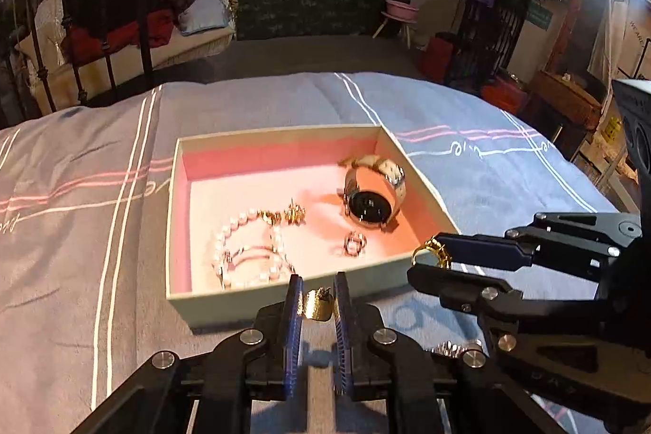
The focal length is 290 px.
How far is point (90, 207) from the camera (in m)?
0.236
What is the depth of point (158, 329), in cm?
16.6
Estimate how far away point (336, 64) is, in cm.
186.8
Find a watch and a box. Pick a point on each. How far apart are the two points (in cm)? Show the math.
Watch: at (373, 203), depth ~ 26.1 cm
Box: at (223, 176), depth ~ 27.0 cm
Difference in the image plane ~ 14.4 cm
Depth difference = 27.0 - 26.1 = 0.9 cm
Straight-line distance = sqrt(difference in the image plane**2 + depth difference**2) = sqrt(14.4**2 + 0.9**2) = 14.4 cm
